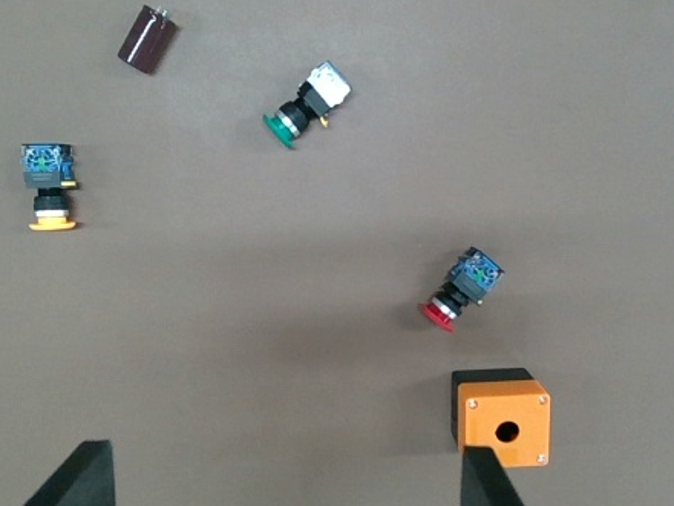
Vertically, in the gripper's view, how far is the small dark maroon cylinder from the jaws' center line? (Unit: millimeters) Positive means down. -199
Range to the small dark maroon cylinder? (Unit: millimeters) 508
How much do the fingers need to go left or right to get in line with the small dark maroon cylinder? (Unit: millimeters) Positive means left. 140
